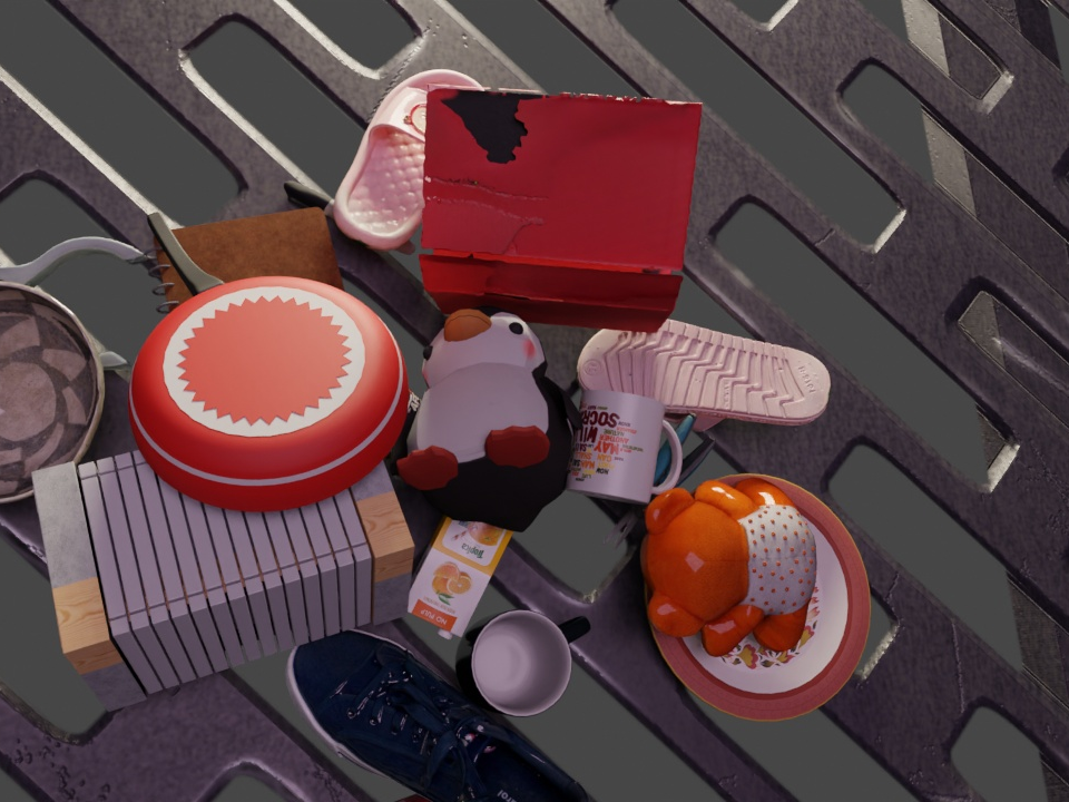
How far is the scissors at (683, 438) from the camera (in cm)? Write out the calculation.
Edge pixels: (696, 418), (607, 542)
Physical span parallel to the image plane ≈ 14.3 cm
Span in pixels = √((696 - 607)² + (542 - 418)²) = 153 px
Focal length ≈ 1020 px
Depth = focal length × physical span / span in pixels = 1020 × 14.3 / 153 = 95.3 cm
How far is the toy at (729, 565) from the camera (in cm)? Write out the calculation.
Edge pixels: (721, 479), (721, 655)
Physical span parallel to the image plane ≈ 15.8 cm
Span in pixels = 655 - 479 = 176 px
Depth = focal length × physical span / span in pixels = 1020 × 15.8 / 176 = 91.6 cm
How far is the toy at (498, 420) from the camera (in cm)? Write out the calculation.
Edge pixels: (511, 313), (459, 520)
Physical span parallel to the image plane ≈ 17.9 cm
Span in pixels = √((511 - 459)² + (520 - 313)²) = 213 px
Depth = focal length × physical span / span in pixels = 1020 × 17.9 / 213 = 85.7 cm
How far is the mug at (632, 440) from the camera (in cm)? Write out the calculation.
Edge pixels: (573, 454), (682, 454)
Physical span parallel to the image plane ≈ 9.8 cm
Span in pixels = 682 - 573 = 109 px
Depth = focal length × physical span / span in pixels = 1020 × 9.8 / 109 = 91.7 cm
